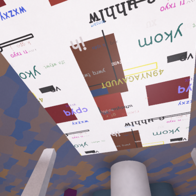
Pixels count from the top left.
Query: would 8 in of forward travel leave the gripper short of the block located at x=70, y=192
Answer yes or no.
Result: No
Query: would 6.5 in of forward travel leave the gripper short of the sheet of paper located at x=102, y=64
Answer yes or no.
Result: No
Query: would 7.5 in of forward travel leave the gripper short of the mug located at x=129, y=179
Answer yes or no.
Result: No
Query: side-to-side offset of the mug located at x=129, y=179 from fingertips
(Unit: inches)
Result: Approximately 1.4 in to the right.
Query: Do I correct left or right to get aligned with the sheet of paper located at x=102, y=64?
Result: Left, judging by the image.
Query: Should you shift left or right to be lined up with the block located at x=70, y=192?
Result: Left, no doubt.
